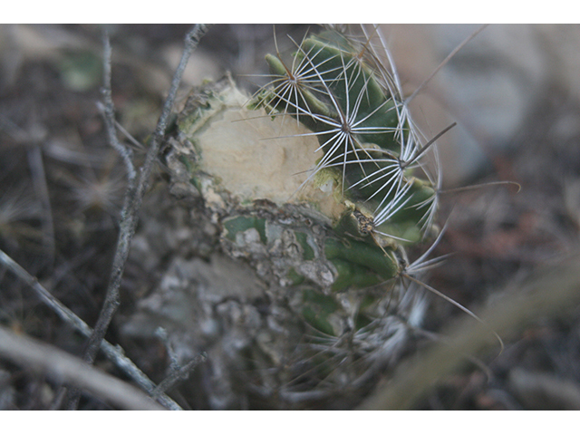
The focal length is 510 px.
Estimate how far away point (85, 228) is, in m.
0.190
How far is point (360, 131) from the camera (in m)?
0.126
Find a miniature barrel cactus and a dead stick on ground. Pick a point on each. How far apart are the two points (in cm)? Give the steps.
Miniature barrel cactus: pixel (300, 228), depth ≈ 13.9 cm
Dead stick on ground: pixel (134, 204), depth ≈ 13.5 cm
Gap in the image plane ≈ 4.4 cm
Depth gap = 13.9 - 13.5 = 0.4 cm
Total distance = √(gap in the image plane² + depth gap²) = √(4.4² + 0.4²) = 4.4 cm
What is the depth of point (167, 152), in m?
0.141
